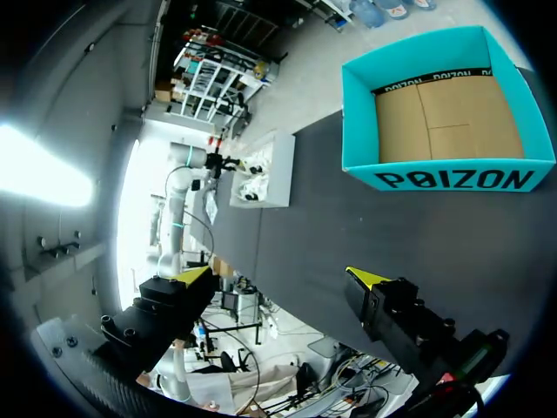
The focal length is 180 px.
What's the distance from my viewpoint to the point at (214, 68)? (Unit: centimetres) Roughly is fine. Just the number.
257

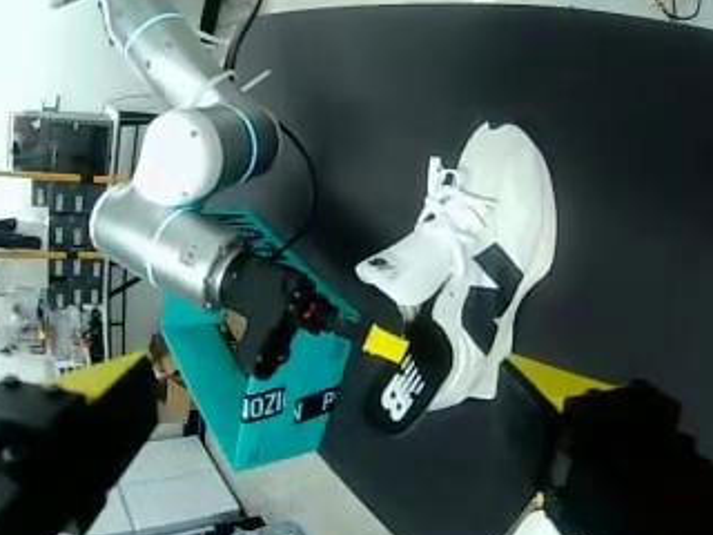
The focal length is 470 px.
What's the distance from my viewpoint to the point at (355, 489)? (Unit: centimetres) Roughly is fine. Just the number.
69

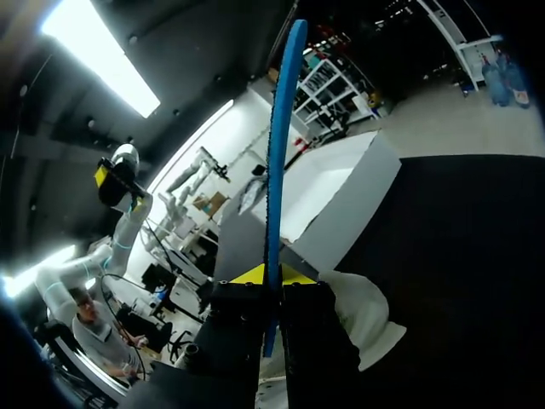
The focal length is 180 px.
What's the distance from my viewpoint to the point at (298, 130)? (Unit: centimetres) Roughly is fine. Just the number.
479

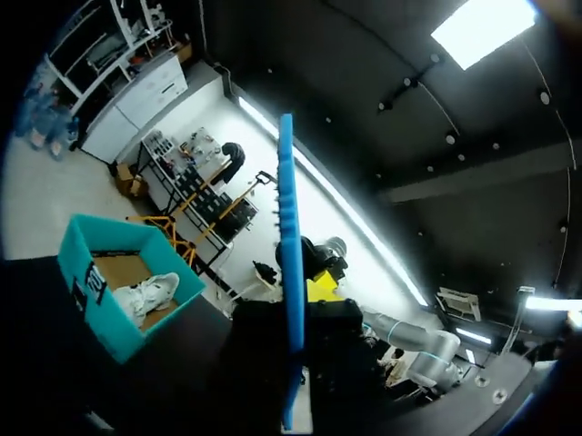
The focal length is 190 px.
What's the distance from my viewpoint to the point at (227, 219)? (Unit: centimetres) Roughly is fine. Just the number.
264

